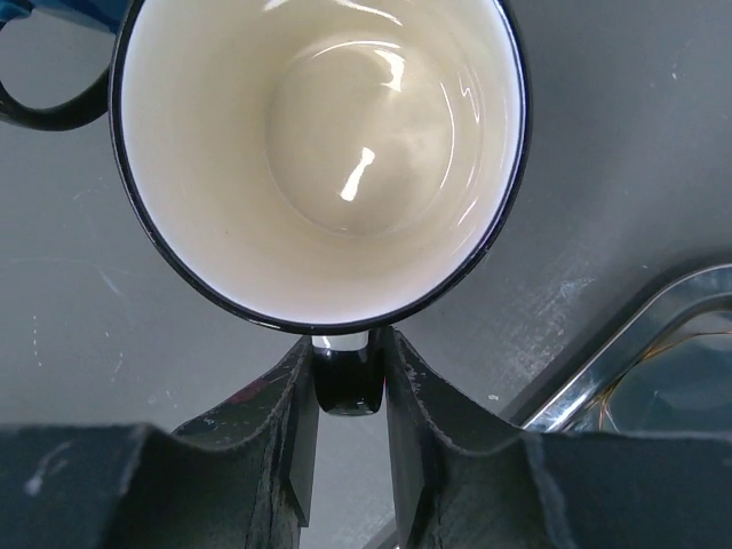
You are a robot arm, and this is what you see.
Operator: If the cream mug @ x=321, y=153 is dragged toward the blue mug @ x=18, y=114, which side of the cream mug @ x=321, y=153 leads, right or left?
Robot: left
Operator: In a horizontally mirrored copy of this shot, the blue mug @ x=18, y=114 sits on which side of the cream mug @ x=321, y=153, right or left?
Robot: right
